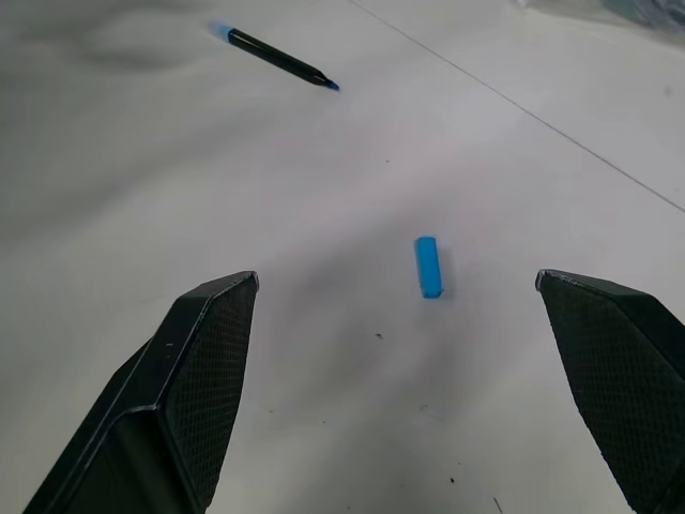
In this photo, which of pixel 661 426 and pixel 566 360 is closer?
pixel 661 426

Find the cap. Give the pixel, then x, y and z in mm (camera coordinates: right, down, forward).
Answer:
[428, 267], at (46, 5, 214)

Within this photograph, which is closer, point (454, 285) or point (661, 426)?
point (661, 426)

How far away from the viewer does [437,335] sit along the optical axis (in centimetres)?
19.5

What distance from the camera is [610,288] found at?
0.080 metres

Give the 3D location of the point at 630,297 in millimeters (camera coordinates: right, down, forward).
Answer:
(52, 7, 74)

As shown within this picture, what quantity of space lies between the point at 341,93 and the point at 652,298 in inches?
10.44

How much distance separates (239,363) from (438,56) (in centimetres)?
32.9

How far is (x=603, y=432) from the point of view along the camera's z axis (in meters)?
0.077

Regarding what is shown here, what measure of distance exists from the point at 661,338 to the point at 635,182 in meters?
0.257

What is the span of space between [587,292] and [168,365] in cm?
7.7

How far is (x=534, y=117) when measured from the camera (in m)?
0.306

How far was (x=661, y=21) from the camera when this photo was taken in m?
0.358

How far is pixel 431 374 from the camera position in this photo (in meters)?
0.180

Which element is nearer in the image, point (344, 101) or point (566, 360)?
point (566, 360)

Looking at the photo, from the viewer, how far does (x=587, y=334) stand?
0.271 ft

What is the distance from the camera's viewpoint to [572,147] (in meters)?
0.287

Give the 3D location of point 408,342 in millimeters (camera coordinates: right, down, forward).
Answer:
(32, 39, 192)
